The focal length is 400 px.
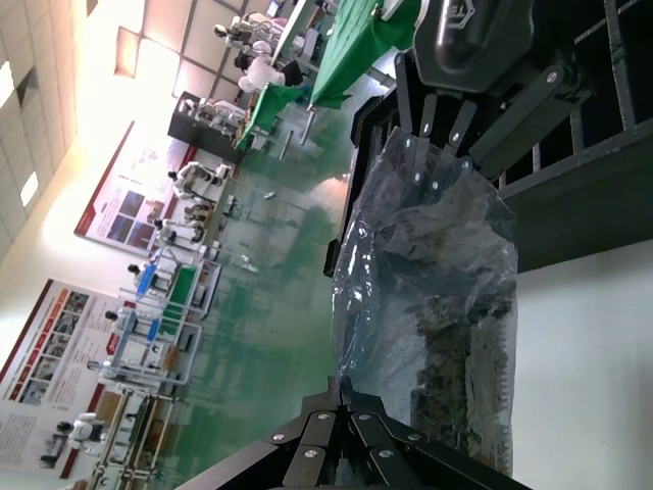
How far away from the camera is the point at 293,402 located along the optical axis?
2814 mm

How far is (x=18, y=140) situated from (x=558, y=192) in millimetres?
7191

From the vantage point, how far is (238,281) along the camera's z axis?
18.220 feet

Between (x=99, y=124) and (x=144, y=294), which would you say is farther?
(x=99, y=124)

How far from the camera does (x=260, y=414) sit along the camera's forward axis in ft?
10.682

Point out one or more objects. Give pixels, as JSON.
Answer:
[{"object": "graphics card", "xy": [449, 337]}]

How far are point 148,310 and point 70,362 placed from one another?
1489 millimetres

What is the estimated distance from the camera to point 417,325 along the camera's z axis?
0.194 m

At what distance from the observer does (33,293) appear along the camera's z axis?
6.553 metres

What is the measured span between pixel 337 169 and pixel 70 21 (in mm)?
5245

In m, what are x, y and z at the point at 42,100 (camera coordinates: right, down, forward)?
(-4.214, -2.133, 5.925)

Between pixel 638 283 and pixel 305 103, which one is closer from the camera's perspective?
pixel 638 283

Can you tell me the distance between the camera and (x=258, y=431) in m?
3.178

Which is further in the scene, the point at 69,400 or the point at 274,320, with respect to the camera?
the point at 69,400

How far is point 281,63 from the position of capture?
218.19 inches

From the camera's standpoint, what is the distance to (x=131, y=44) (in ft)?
24.956

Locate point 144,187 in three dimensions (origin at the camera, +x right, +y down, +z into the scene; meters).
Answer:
(-3.483, -1.082, 7.741)

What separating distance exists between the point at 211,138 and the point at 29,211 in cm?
339.4
